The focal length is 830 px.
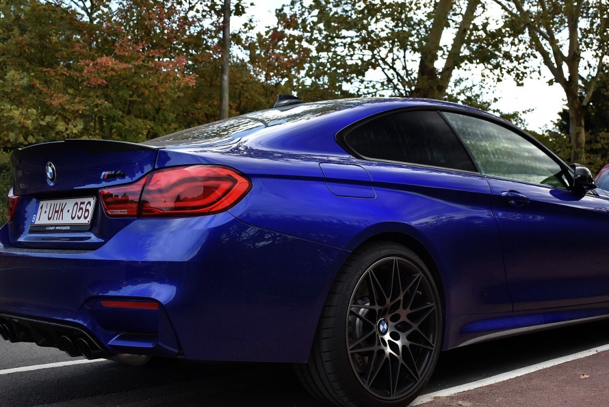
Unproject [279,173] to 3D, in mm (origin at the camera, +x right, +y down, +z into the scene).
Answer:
(-112, -136, 3738)

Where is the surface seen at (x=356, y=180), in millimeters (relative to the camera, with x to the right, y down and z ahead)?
(250, -113, 3987)

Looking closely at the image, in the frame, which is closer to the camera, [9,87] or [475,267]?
[475,267]

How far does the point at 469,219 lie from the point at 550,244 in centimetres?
86

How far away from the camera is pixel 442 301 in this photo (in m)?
4.33

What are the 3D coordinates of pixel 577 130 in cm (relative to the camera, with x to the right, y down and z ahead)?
(919, -244, 2733)

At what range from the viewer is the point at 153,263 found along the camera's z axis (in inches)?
137

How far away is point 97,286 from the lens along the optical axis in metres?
3.59

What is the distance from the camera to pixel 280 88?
19.4 metres

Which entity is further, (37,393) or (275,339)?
(37,393)

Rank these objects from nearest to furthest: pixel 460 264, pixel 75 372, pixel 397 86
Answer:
pixel 460 264 < pixel 75 372 < pixel 397 86

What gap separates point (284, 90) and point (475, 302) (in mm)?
15048

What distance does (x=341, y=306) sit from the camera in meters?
3.78

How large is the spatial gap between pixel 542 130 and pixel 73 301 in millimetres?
34389

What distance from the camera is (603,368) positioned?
5.05 metres

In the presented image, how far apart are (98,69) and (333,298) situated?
11.9m

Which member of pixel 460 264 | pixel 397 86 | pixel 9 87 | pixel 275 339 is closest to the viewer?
pixel 275 339

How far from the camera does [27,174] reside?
4.27 metres

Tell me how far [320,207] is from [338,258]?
0.81ft

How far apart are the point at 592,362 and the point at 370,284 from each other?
2.08m

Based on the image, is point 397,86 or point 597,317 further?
point 397,86

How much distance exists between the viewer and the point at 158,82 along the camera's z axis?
15095 mm

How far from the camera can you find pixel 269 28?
18.5 metres
